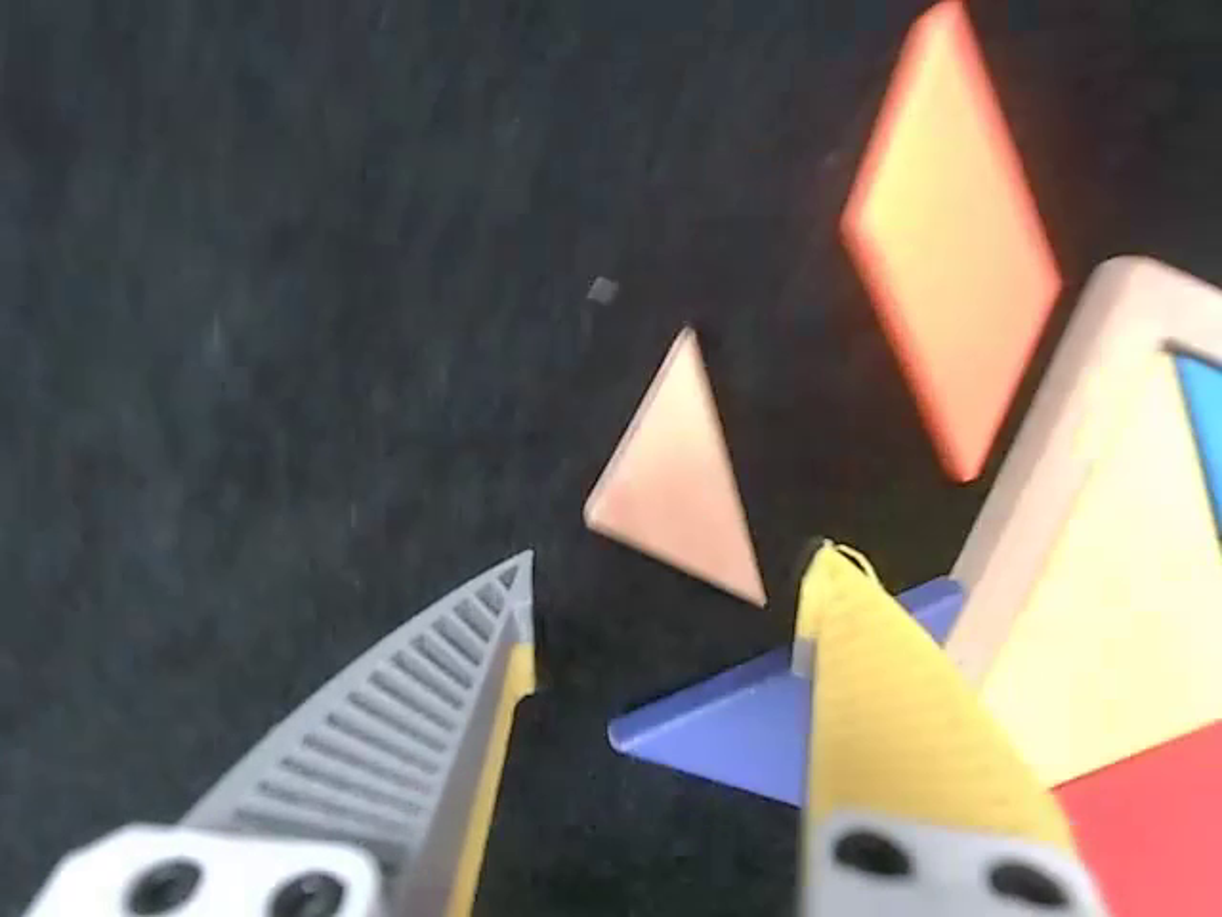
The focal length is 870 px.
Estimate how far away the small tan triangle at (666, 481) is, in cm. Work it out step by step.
Physical size ≈ 2.5 cm
Edge pixels: (587, 503), (729, 465)
Size in pixels = sqrt((729 - 587)^2 + (503 - 465)^2) = 147 px
Distance = focal length * physical size / size in pixels = 870 * 2.5 / 147 = 14.8 cm
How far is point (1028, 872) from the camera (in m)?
0.07
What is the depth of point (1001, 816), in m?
0.08
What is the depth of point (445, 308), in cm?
14.1
